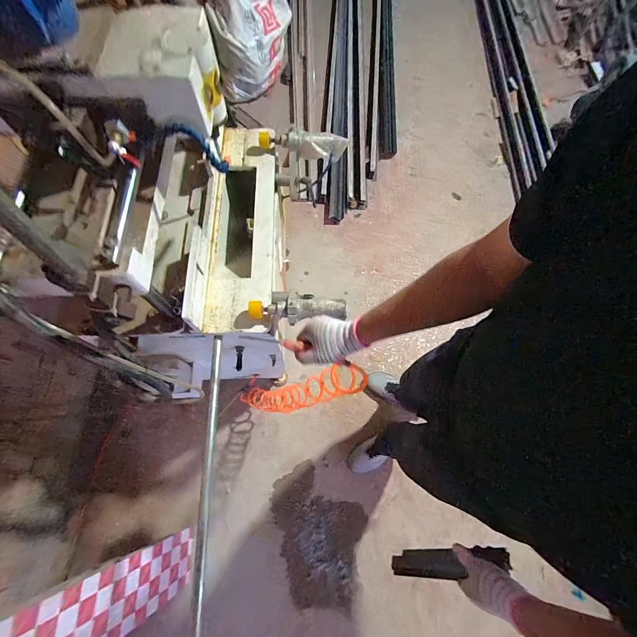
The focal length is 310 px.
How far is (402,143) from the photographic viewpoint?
6.275ft

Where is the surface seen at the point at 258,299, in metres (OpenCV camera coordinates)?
(-0.141, -0.046, 0.733)

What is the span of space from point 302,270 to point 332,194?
476mm

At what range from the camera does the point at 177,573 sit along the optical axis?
1.02 m

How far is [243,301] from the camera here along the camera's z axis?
72.8 centimetres

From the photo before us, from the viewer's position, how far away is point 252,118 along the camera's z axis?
6.552ft

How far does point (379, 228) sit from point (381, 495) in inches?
52.21

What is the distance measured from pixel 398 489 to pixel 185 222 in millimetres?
1215

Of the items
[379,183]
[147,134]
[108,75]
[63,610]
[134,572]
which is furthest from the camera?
[379,183]

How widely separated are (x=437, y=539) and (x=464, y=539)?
9.1cm

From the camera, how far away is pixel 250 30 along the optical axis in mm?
1634

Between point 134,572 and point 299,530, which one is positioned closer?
point 134,572

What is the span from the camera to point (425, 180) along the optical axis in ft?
6.14

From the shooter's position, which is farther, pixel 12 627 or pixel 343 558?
pixel 343 558

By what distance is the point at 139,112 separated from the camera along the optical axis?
50.0cm

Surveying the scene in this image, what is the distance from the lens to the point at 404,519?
117.8 centimetres

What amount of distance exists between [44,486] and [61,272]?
1.07 meters

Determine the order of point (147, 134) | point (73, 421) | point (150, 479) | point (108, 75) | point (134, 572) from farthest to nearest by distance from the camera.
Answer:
1. point (150, 479)
2. point (73, 421)
3. point (134, 572)
4. point (147, 134)
5. point (108, 75)

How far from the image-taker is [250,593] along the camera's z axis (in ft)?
3.64

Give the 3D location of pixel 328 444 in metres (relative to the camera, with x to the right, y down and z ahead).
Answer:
(0.043, 0.536, 1.318)

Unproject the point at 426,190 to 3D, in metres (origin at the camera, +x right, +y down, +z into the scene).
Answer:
(0.644, -0.767, 1.856)

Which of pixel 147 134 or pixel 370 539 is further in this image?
pixel 370 539

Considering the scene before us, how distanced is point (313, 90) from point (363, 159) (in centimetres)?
103.0
